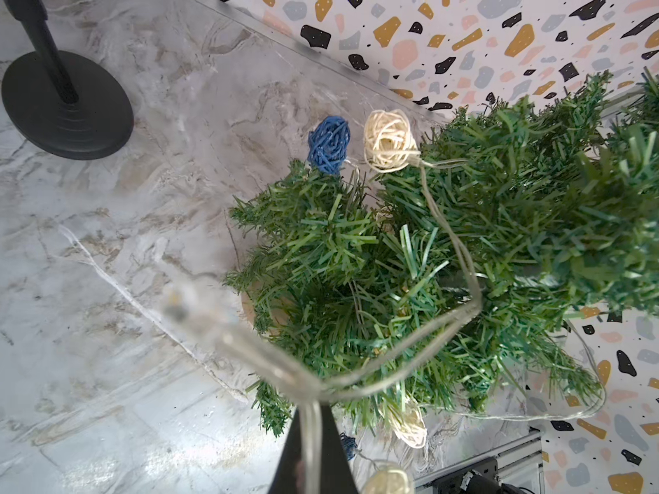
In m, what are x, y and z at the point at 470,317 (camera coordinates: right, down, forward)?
(0.069, 0.033, 0.139)

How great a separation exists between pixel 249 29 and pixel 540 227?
1.674 feet

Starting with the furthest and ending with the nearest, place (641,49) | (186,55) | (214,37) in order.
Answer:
(641,49), (214,37), (186,55)

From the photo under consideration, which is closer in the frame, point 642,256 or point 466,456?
point 642,256

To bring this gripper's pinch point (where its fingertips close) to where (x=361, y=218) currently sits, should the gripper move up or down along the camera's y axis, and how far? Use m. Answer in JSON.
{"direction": "up", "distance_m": 0.068}

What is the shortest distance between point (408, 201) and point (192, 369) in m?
0.329

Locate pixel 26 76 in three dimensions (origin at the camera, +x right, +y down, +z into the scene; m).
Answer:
(-0.320, -0.169, 0.283)

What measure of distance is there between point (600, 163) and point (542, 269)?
0.179 ft

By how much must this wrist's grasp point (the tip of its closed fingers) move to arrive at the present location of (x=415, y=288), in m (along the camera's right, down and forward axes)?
(0.047, -0.034, 0.046)

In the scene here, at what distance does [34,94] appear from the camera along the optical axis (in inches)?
11.17

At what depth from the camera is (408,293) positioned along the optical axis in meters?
0.139

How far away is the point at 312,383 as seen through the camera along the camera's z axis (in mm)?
94

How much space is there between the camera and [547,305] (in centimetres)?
13.5

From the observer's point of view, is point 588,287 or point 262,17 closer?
point 588,287

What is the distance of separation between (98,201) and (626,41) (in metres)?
0.883

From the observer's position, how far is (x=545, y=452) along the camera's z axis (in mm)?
723

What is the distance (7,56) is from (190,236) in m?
0.253

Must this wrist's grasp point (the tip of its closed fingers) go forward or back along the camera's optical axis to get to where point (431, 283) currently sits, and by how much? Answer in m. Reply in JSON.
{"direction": "forward", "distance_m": 0.052}

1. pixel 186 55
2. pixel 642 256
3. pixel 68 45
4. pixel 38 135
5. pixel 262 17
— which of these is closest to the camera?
pixel 642 256

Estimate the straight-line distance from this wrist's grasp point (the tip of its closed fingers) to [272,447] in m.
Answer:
0.361

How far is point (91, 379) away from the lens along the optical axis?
286 millimetres

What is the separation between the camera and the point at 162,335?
0.327 metres

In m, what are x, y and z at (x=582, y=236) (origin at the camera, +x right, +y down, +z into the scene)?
(0.097, -0.004, 0.112)

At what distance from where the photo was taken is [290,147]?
1.511 ft

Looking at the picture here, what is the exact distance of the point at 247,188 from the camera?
16.19 inches

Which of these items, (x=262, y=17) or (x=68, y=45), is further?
(x=262, y=17)
